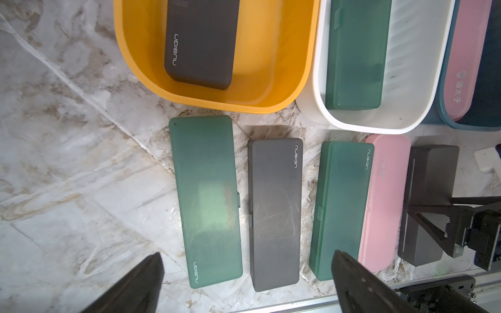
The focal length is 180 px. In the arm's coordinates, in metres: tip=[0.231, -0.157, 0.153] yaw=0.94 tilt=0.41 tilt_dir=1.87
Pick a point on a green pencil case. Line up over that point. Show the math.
Green pencil case: pixel (201, 136)
Going straight down, the gripper lands at: (222, 193)
Gap right in the image ≈ -0.023 m
Gap up in the image ≈ 0.062 m
Image right, in the arm's axes = (cos(yaw), sin(yaw)) = (cos(0.94), sin(0.94)) = (0.590, 0.808)
Image up, in the arm's axes = (-sin(yaw), cos(yaw)) = (-0.808, 0.590)
Move = gap right × image right + gap up × image up = -0.023 × (0.590, 0.808) + 0.062 × (-0.808, 0.590) = (-0.064, 0.018) m
New position = tip + move = (0.231, -0.157) + (-0.064, 0.018) = (0.167, -0.139) m
Length of the move = √((-0.064)² + 0.018²) = 0.066 m
Lined up before the move (within 0.02 m)? 0.066 ≥ 0.02, so no
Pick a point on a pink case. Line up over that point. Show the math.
Pink case: pixel (392, 146)
Going straight down, the gripper lands at: (222, 193)
Gap right in the image ≈ 0.252 m
Gap up in the image ≈ 0.048 m
Image right, in the arm's axes = (cos(yaw), sin(yaw)) = (cos(0.94), sin(0.94)) = (0.590, 0.808)
Image up, in the arm's axes = (-sin(yaw), cos(yaw)) = (-0.808, 0.590)
Move = gap right × image right + gap up × image up = 0.252 × (0.590, 0.808) + 0.048 × (-0.808, 0.590) = (0.110, 0.232) m
New position = tip + move = (0.231, -0.157) + (0.110, 0.232) = (0.341, 0.075) m
Length of the move = √(0.110² + 0.232²) = 0.257 m
Lined up before the move (within 0.02 m)? 0.257 ≥ 0.02, so no
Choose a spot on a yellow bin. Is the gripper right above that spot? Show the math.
Yellow bin: pixel (277, 24)
Going straight down, the gripper lands at: (222, 193)
Gap right in the image ≈ 0.071 m
Gap up in the image ≈ 0.188 m
Image right, in the arm's axes = (cos(yaw), sin(yaw)) = (cos(0.94), sin(0.94)) = (0.590, 0.808)
Image up, in the arm's axes = (-sin(yaw), cos(yaw)) = (-0.808, 0.590)
Move = gap right × image right + gap up × image up = 0.071 × (0.590, 0.808) + 0.188 × (-0.808, 0.590) = (-0.110, 0.168) m
New position = tip + move = (0.231, -0.157) + (-0.110, 0.168) = (0.121, 0.011) m
Length of the move = √((-0.110)² + 0.168²) = 0.201 m
Lined up (within 0.02 m)? 0.201 ≥ 0.02, so no
